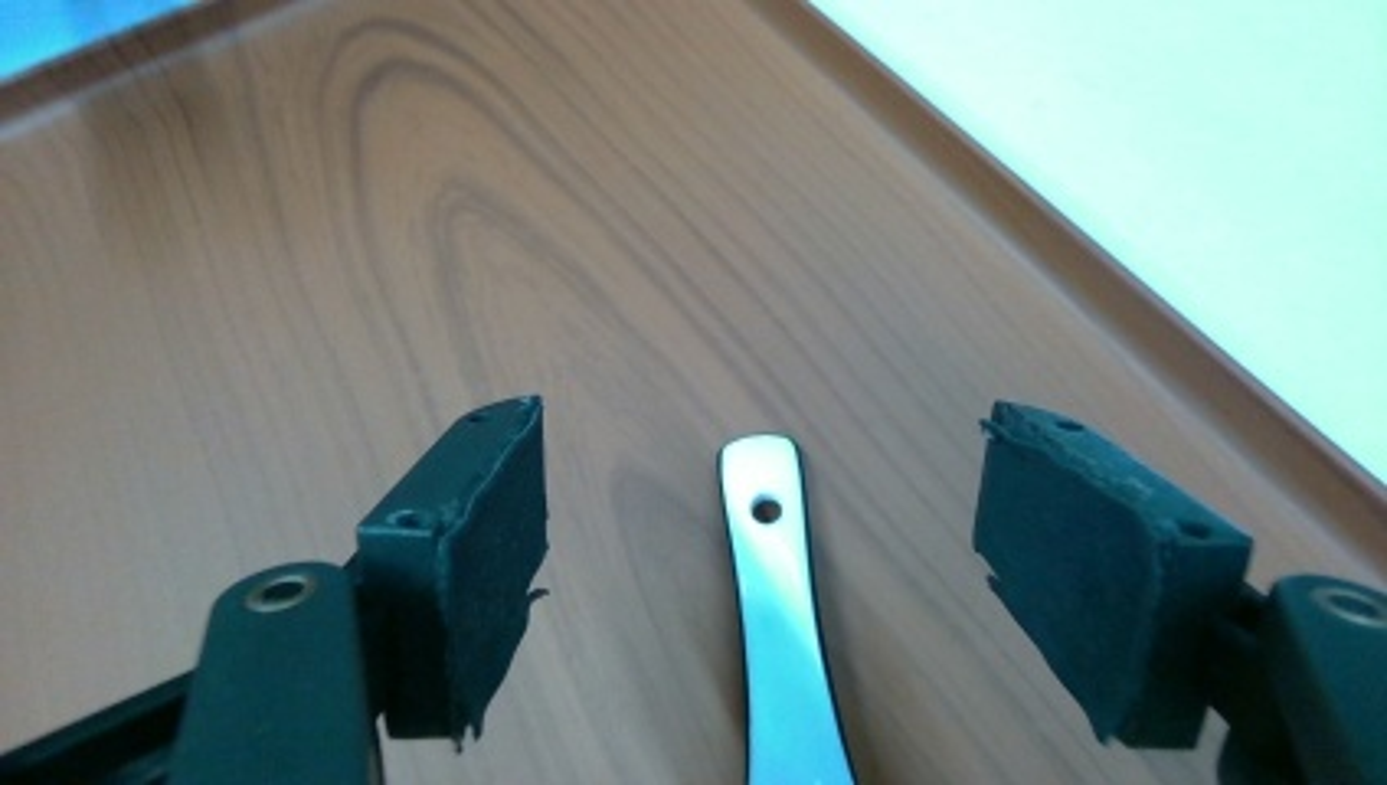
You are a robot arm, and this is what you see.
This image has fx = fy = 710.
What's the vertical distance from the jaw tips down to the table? 4.4 cm
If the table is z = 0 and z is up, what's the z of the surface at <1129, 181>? 0.0 cm
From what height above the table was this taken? 14.6 cm
